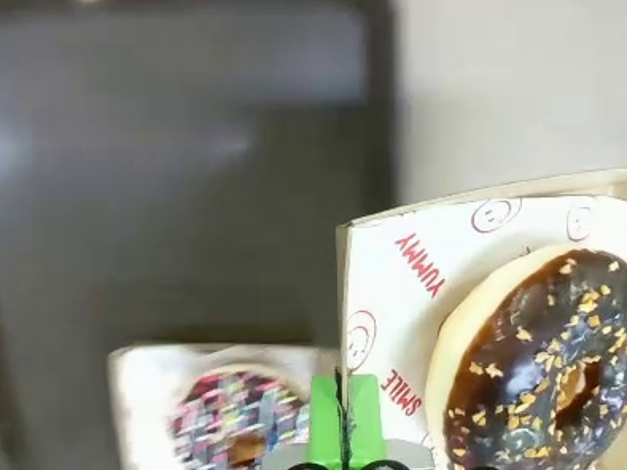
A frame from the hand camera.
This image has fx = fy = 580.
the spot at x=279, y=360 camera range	0.339 m
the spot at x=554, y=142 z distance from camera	0.342 m
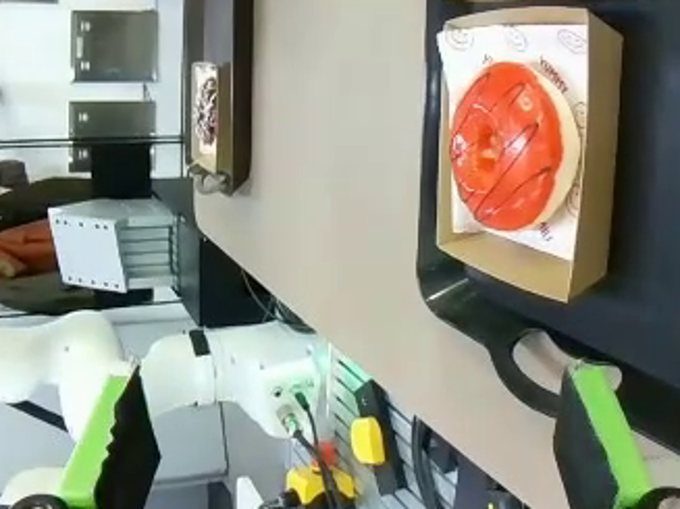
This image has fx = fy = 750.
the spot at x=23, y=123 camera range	4.151 m
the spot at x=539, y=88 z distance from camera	0.379 m
